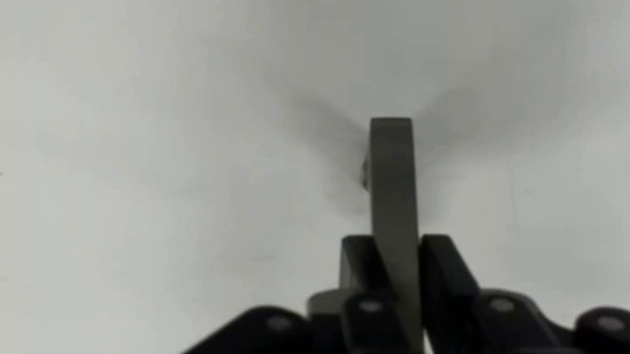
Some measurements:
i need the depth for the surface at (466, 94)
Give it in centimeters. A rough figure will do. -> 22 centimeters
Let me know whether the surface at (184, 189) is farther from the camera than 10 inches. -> no
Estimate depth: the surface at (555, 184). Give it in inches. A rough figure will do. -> 9 inches
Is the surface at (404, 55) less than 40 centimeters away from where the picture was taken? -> yes
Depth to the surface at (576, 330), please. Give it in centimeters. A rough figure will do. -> 12 centimeters
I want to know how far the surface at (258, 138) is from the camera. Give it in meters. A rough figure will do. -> 0.21 meters
